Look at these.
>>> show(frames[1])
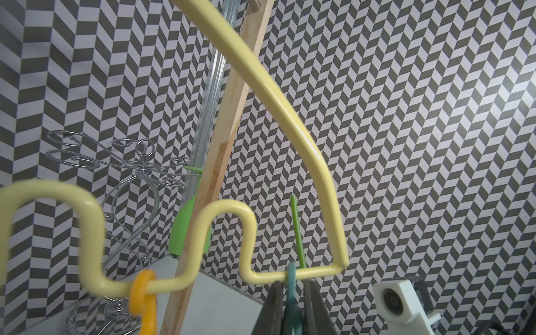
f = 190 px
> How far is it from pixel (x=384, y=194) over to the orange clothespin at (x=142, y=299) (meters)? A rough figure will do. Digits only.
0.55
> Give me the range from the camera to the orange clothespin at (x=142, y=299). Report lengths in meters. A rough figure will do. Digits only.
0.08
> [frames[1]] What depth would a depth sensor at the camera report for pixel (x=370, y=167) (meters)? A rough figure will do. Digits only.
0.51
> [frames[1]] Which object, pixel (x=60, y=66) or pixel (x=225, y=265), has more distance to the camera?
pixel (x=225, y=265)
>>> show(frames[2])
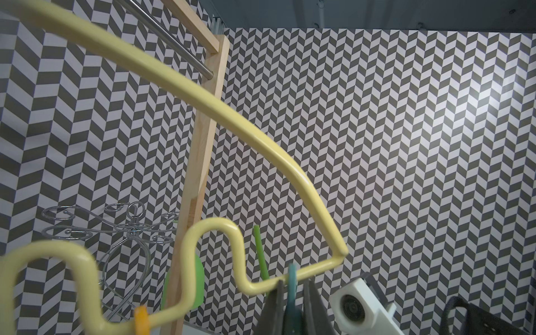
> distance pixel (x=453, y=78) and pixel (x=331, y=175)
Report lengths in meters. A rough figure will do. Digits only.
0.42
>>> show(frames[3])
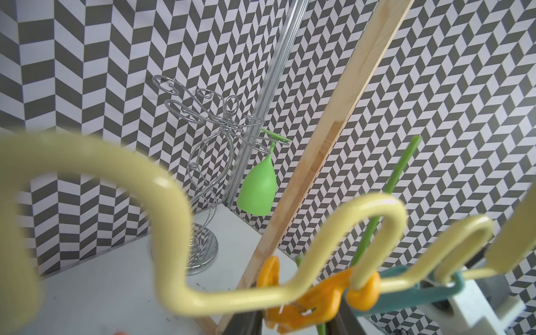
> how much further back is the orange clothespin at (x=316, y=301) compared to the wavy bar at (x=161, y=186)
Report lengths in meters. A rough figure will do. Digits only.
0.04
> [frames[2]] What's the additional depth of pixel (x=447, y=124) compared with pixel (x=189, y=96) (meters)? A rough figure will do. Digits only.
0.46
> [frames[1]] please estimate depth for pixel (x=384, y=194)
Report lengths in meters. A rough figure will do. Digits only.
0.51
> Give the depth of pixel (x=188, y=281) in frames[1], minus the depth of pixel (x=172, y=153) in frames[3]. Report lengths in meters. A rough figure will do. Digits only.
-0.33
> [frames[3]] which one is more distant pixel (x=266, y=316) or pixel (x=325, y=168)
pixel (x=325, y=168)
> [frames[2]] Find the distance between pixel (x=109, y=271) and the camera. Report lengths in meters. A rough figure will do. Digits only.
0.43
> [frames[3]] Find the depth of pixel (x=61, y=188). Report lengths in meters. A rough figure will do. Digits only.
0.28
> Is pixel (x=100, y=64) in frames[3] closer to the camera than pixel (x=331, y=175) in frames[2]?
Yes.
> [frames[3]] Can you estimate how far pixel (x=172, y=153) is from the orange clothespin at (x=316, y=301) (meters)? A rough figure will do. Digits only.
0.43
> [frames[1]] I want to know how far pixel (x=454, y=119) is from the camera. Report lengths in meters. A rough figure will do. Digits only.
0.47
